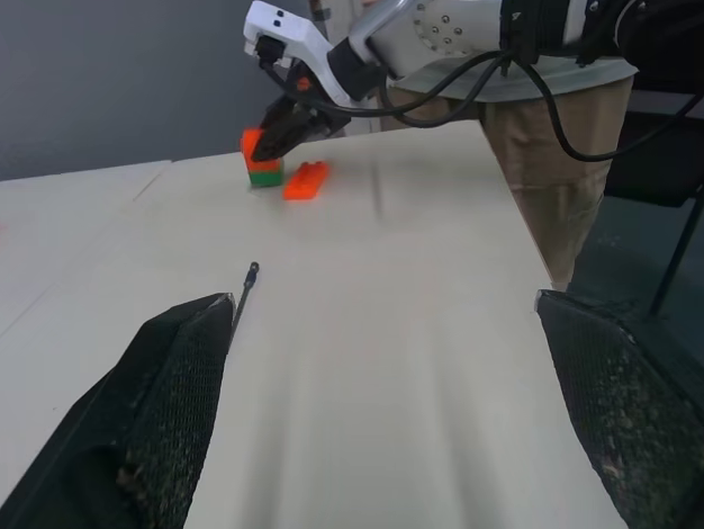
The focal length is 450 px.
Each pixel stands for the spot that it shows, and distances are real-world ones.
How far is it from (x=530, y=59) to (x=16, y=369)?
0.399 meters

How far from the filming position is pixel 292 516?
17.7 cm

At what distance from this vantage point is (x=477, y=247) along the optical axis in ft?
1.020

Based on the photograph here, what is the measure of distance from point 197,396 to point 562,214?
0.811m

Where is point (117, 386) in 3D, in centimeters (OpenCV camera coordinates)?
(-3.4, 1.8, 6.4)

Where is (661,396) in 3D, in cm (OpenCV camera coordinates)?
(4.4, 1.9, 6.3)

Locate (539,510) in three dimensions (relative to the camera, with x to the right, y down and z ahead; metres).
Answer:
(0.071, 0.093, 0.166)

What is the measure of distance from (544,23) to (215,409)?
31.3cm

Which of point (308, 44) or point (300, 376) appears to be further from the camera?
point (308, 44)

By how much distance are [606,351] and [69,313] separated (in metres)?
0.349

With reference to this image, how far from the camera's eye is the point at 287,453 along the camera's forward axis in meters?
0.199

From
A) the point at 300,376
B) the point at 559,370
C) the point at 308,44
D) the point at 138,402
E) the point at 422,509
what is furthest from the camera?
the point at 308,44

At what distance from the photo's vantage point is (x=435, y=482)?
0.180 m

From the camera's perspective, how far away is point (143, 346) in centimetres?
7.1

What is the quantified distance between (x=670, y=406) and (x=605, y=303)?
0.081ft

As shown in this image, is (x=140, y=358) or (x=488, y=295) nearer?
(x=140, y=358)

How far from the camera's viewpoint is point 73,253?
0.397m

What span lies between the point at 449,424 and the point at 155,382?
163 mm

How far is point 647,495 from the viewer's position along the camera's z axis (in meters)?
0.066

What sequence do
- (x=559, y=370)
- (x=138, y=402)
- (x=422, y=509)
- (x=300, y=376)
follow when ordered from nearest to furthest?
1. (x=138, y=402)
2. (x=559, y=370)
3. (x=422, y=509)
4. (x=300, y=376)

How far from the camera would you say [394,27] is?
1.070 feet

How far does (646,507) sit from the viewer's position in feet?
0.217
